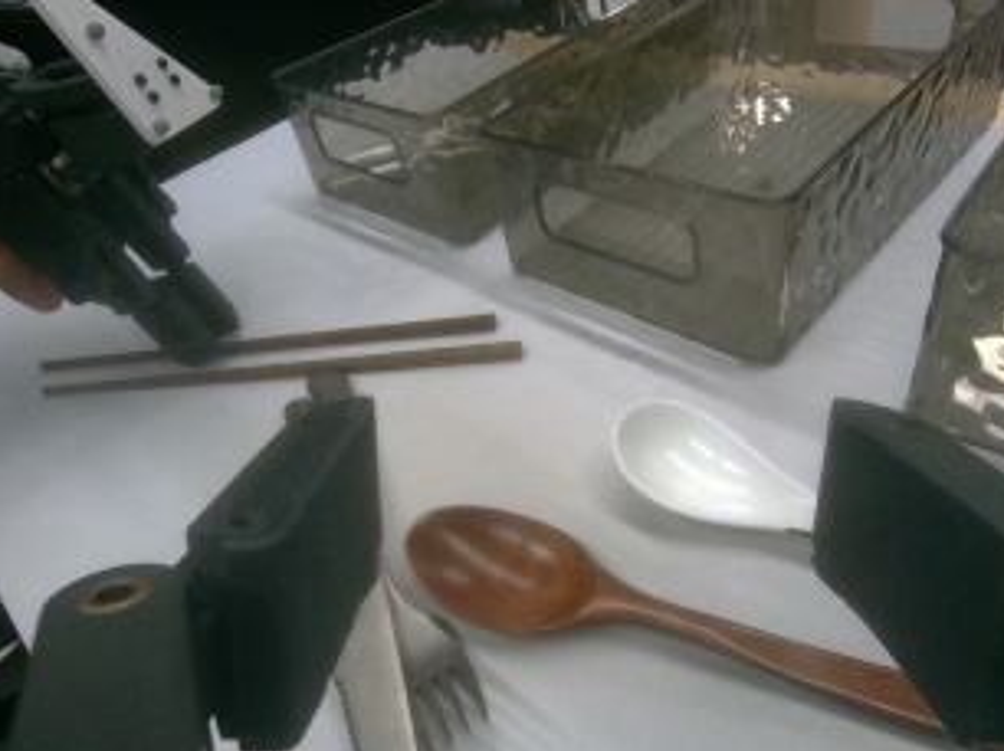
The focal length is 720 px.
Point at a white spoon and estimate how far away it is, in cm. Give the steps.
Position in the image: (700, 470)
Edges: (622, 420), (788, 531)
Size in the image = √((788 − 622)² + (531 − 420)²) = 200 px
Real size ≈ 6.7 cm
Depth = focal length × real size / size in the image = 720 × 6.7 / 200 = 24.1 cm
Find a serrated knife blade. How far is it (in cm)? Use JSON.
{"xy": [375, 690], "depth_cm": 20.1}
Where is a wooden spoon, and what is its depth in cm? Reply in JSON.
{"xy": [529, 575], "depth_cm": 22.0}
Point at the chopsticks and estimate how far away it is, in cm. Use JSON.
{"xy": [339, 362], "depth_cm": 33.8}
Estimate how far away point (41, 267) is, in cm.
28.7
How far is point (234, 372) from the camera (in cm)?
34.8
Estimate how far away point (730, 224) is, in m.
0.255
